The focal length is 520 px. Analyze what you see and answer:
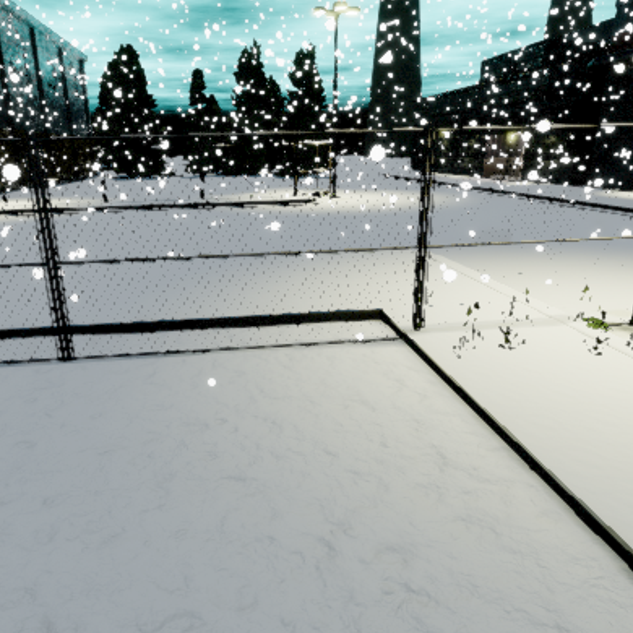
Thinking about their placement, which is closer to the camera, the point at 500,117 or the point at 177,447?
the point at 177,447

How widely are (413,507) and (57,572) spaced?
2.74m

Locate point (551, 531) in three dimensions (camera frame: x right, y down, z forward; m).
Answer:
(1.75, 1.63, 4.09)

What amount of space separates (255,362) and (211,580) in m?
3.87

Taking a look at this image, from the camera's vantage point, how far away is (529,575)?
3.68 m

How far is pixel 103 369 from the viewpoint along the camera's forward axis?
22.6ft

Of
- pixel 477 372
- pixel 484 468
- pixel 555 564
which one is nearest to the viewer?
pixel 555 564

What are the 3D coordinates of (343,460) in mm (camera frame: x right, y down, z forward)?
(232, 1361, 4935)

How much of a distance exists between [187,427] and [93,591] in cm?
219

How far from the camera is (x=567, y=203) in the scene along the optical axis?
26.5 meters

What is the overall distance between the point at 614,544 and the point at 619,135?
114 feet

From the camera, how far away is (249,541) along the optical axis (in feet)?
12.7

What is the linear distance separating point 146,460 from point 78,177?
68.6 metres

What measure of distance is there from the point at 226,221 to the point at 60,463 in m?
18.6

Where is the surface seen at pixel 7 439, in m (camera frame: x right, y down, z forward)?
(-3.25, 1.29, 5.16)

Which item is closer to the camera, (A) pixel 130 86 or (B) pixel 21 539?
(B) pixel 21 539

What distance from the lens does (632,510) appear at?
13.6ft

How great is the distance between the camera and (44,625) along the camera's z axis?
3106 mm

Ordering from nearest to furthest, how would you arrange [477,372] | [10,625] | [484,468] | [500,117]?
[10,625] < [484,468] < [477,372] < [500,117]

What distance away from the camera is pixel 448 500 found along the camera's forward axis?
14.5ft

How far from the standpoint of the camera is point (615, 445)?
503 cm

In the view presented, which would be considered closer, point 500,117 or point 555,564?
point 555,564

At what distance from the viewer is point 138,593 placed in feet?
11.1
